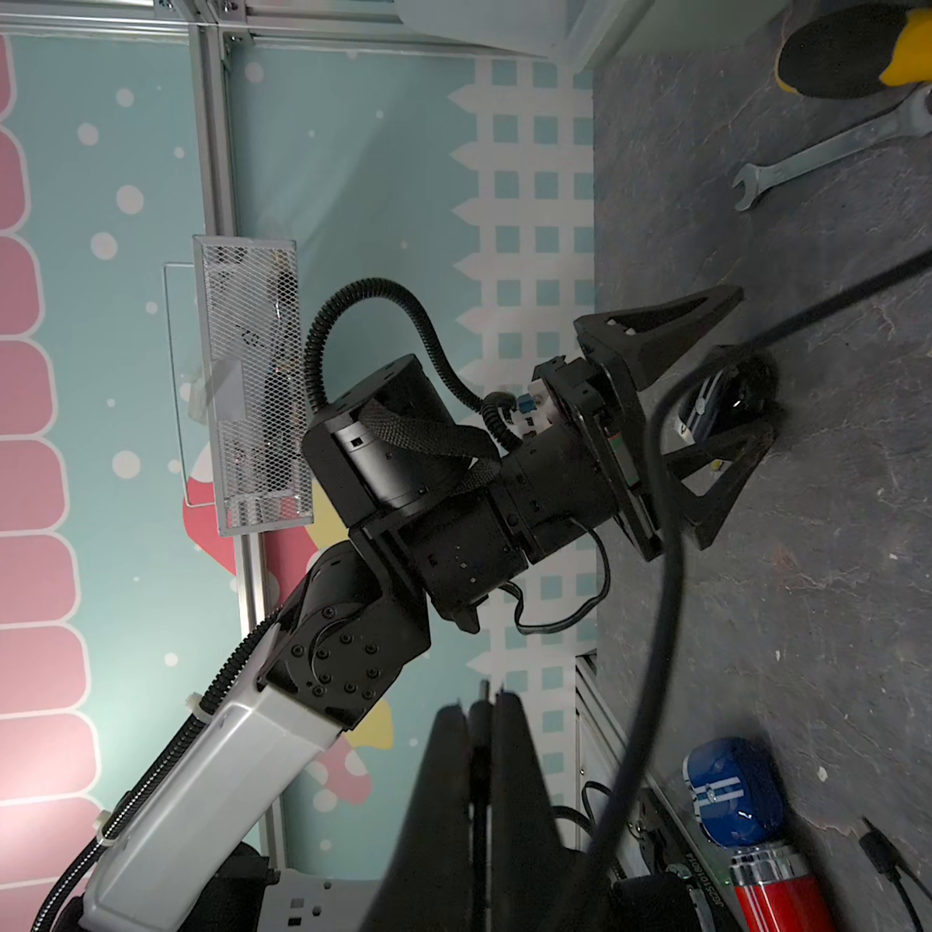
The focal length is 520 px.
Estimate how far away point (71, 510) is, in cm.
62.1
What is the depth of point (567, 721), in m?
0.734
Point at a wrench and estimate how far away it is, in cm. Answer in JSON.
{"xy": [907, 121], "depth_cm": 22.2}
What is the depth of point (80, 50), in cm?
56.5
